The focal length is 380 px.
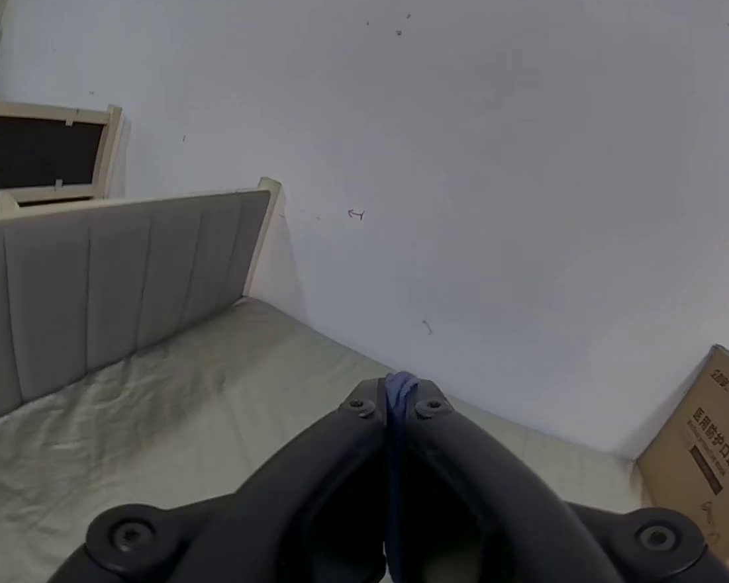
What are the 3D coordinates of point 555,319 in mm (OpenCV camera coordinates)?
(549, 98, 1005)

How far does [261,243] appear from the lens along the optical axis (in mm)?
1189

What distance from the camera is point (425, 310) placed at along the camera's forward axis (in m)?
1.114

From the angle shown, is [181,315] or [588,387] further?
[588,387]

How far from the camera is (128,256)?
65.2 cm

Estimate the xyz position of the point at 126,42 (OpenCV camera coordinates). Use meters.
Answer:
(-1.083, -1.011, 1.176)

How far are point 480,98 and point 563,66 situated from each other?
0.849 ft

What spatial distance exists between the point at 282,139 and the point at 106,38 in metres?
1.170

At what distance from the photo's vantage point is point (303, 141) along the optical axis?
1.069m

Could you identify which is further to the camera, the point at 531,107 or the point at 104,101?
the point at 104,101

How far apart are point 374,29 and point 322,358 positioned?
0.978 m

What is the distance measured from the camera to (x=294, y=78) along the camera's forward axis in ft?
3.341

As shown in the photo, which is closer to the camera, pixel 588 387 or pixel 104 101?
pixel 588 387

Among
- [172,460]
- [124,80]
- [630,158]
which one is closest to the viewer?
[172,460]

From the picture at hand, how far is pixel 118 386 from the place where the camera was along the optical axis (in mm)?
677

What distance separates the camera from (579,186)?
2.878 ft

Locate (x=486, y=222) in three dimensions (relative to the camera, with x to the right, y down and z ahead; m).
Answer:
(0.337, -0.184, 0.984)

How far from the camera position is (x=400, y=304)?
3.710ft

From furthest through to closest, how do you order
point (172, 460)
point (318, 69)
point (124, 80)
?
point (124, 80)
point (318, 69)
point (172, 460)

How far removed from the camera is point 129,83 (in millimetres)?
1219

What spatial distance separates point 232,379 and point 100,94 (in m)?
1.461

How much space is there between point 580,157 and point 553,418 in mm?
820

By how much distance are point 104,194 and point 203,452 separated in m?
1.316
